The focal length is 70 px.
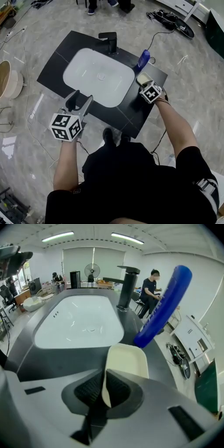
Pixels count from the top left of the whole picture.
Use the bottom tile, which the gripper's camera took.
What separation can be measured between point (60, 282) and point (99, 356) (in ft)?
12.183

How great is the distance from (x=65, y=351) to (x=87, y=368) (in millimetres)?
72

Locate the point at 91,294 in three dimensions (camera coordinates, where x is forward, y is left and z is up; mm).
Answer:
(422, 144, 304)

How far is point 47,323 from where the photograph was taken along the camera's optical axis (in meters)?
0.182

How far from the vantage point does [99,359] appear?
142 millimetres

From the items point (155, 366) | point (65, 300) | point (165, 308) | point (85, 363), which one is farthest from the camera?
point (65, 300)

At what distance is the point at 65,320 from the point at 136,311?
8.304ft

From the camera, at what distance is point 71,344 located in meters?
0.155

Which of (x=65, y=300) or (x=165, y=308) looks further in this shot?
(x=65, y=300)

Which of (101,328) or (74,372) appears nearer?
(74,372)

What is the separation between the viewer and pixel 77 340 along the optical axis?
167mm

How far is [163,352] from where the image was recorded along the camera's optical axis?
4.002 feet

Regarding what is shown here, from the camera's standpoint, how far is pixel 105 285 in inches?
133.54

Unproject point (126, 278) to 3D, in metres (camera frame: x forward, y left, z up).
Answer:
(0.212, -0.060, 0.225)

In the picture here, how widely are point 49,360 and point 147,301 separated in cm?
197.5

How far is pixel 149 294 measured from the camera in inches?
54.49

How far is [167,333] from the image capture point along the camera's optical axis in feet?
5.620

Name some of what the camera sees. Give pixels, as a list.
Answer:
- blue bottle (162,307)
